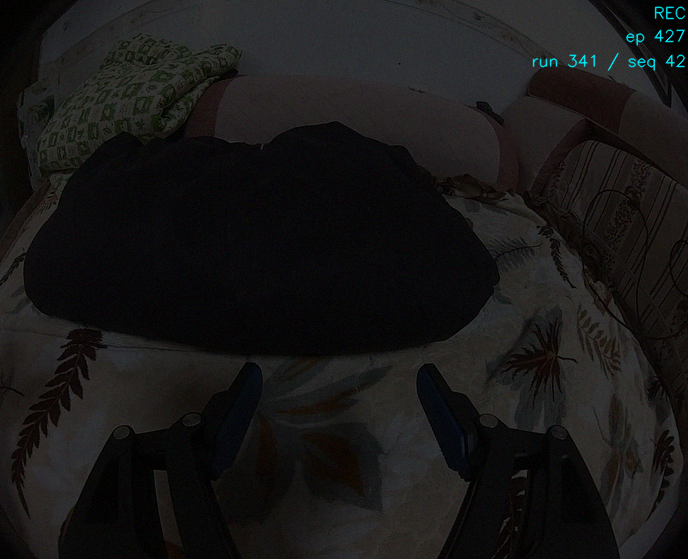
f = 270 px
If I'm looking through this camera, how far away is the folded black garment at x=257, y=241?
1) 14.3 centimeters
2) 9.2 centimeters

1

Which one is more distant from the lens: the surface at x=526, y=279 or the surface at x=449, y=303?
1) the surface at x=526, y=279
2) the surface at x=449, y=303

1

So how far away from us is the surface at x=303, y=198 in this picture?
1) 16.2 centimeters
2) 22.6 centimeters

1

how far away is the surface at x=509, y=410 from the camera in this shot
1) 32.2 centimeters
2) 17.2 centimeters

2

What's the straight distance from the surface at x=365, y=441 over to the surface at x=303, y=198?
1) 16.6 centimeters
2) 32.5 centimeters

1

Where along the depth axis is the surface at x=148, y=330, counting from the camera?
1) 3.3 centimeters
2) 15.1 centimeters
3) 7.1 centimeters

2

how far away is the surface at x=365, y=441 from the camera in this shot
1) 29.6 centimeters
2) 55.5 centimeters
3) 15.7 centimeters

3

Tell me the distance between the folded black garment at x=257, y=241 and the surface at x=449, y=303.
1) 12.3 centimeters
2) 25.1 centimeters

1

